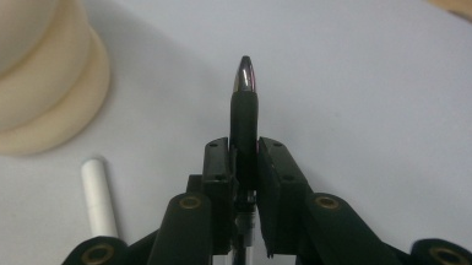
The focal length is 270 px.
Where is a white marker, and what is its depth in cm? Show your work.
Location: (101, 211)
Edges: (86, 200), (109, 196)
Apparent size = sqrt((109 - 86)**2 + (200 - 196)**2) = 23 px
Real size ~ 1.3 cm
Distance from the camera = focal length * real size / apparent size = 270 * 1.3 / 23 = 15.3 cm
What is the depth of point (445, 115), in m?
0.18
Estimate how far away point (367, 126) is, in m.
0.18
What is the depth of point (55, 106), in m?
0.14
